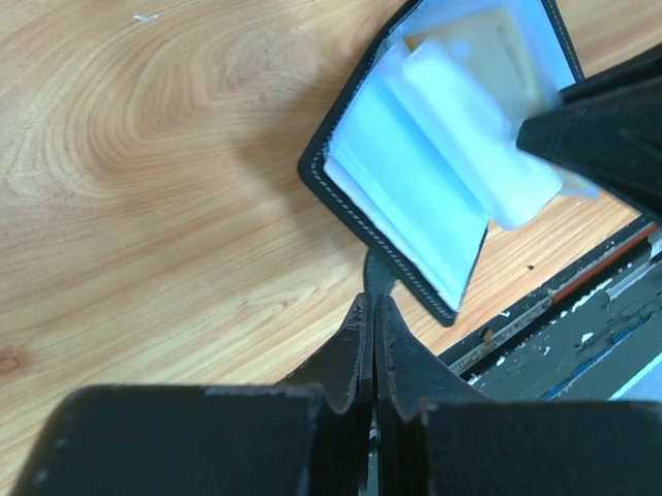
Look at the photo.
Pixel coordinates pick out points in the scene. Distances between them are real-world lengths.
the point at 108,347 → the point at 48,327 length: 0.8 inches
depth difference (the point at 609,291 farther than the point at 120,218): 5.6 inches
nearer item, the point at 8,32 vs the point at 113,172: the point at 8,32
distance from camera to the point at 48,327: 6.6 inches
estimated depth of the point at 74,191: 6.2 inches
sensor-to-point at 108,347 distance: 7.0 inches
